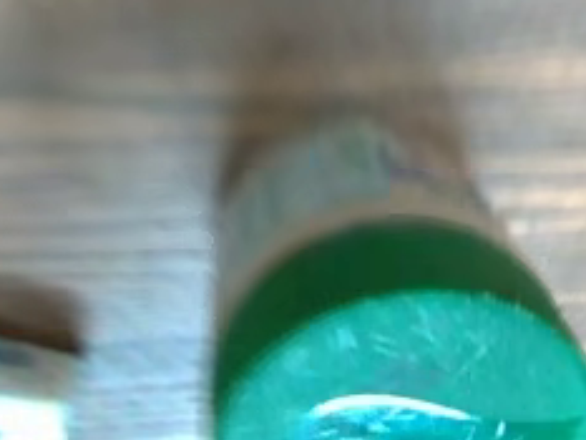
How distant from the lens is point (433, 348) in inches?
5.01

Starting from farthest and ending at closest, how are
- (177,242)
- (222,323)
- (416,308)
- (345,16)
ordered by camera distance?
(177,242), (345,16), (222,323), (416,308)

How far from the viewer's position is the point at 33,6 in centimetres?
18.3

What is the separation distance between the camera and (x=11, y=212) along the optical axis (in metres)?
0.20

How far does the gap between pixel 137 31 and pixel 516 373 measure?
11.4cm

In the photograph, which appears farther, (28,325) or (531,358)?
(28,325)

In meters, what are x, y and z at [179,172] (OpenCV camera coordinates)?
(-0.028, -0.012, 0.203)

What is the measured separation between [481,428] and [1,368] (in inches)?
4.88

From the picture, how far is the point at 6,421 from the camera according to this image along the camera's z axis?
0.654 ft

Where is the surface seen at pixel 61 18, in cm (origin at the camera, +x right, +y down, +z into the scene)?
(-5.3, -4.6, 18.5)

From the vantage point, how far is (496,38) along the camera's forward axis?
0.19 m

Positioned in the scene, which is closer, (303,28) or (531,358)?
(531,358)

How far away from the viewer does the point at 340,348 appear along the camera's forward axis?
12.6cm

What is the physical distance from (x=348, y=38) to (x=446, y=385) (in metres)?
0.09

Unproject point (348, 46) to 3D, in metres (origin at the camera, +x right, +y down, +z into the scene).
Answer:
(0.013, -0.041, 0.192)

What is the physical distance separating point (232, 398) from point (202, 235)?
8.5 cm

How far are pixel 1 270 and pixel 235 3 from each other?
0.09 m

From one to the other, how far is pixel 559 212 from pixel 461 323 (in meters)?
0.10

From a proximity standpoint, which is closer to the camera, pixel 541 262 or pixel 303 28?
pixel 303 28

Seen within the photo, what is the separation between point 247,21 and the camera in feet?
0.62

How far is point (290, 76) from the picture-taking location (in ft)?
0.64

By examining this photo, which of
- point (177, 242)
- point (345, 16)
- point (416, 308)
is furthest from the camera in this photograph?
point (177, 242)

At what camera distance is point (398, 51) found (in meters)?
0.19
